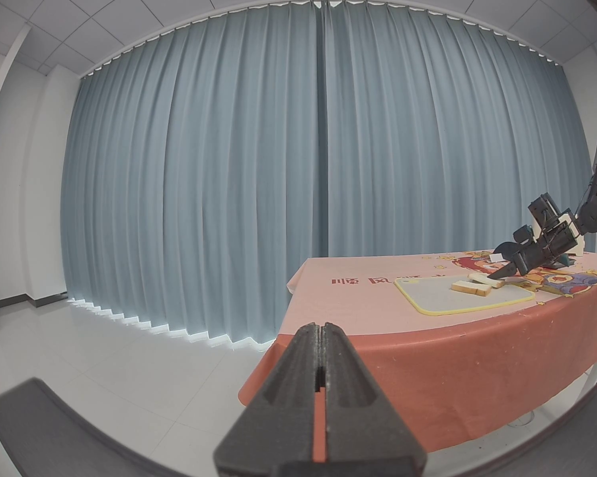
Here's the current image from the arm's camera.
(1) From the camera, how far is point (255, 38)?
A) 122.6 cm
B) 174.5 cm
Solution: A
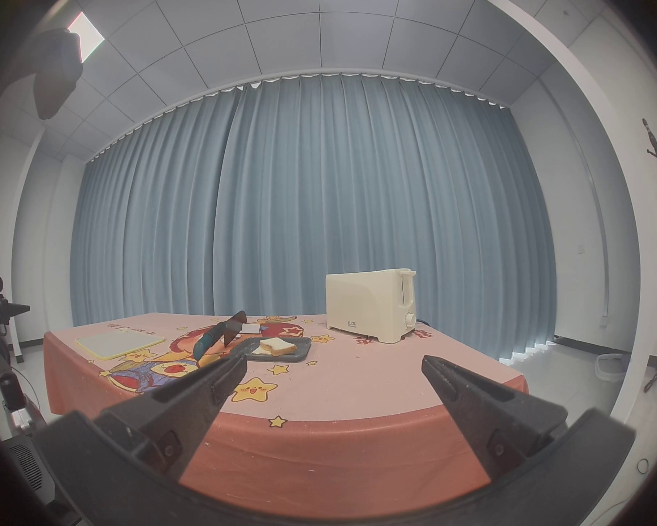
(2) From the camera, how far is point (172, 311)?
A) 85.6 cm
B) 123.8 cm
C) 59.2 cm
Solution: B
